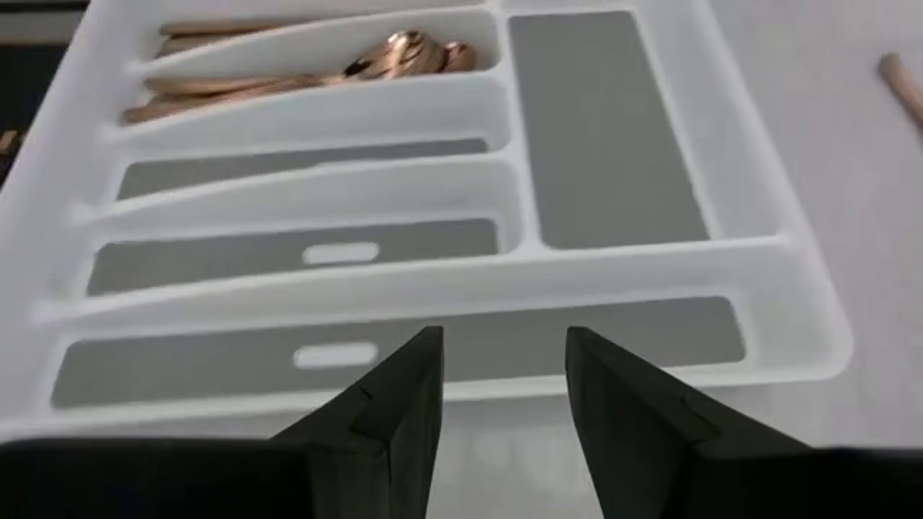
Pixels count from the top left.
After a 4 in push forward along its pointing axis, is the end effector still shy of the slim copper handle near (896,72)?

yes

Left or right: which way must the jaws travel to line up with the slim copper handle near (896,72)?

right

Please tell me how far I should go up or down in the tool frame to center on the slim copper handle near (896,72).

up: 2.6 in

